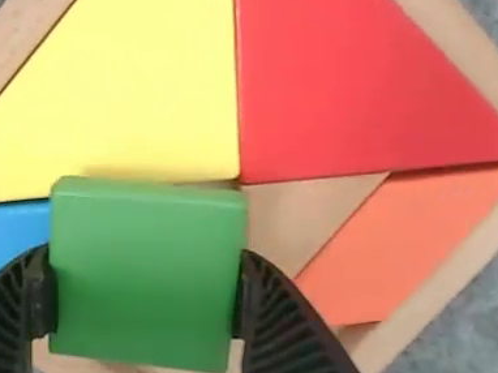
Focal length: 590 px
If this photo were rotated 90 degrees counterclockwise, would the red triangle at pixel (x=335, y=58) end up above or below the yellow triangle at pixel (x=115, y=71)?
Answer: above
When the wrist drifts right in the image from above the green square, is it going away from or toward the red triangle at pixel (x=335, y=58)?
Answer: toward
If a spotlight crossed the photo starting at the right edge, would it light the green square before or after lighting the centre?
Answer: after
